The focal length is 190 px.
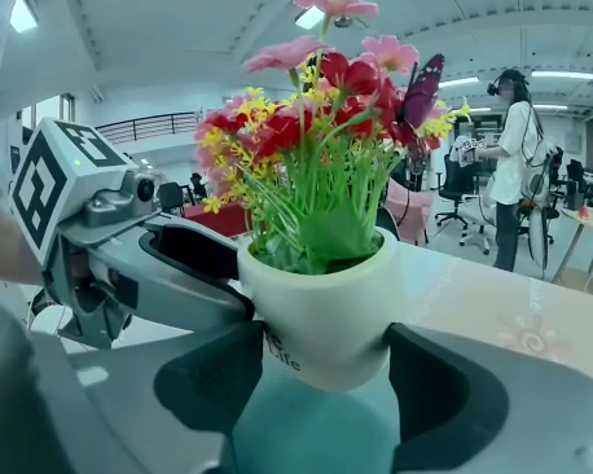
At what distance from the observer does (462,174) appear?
214.7 centimetres

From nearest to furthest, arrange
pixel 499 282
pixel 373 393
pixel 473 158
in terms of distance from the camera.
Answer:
pixel 373 393
pixel 499 282
pixel 473 158

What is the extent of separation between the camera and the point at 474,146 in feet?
3.006

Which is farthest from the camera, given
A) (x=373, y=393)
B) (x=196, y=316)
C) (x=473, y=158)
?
(x=473, y=158)

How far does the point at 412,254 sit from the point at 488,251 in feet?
6.687

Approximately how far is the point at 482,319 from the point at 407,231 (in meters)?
1.690

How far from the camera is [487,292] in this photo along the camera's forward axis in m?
0.219

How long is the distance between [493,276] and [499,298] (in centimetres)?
6.7

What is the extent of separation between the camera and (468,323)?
0.612 feet

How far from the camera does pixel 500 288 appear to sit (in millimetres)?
214

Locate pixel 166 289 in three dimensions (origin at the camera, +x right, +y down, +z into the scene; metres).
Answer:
(-0.065, 0.026, 0.090)

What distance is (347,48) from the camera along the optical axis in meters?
2.327

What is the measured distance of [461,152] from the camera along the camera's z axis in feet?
3.314

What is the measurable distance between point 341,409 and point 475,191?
3.272 metres

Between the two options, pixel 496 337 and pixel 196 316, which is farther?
pixel 496 337

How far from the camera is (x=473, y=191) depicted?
209.4 centimetres

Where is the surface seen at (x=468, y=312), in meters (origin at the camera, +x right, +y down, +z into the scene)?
(0.233, 0.110, 0.201)

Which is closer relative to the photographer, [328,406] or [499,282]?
[328,406]

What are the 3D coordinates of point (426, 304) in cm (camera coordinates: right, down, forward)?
(18.7, 10.3, 24.1)

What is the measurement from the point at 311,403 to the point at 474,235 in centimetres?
259.4

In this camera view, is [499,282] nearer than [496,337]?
No

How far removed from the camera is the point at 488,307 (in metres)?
0.193

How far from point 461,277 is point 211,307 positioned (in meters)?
0.377
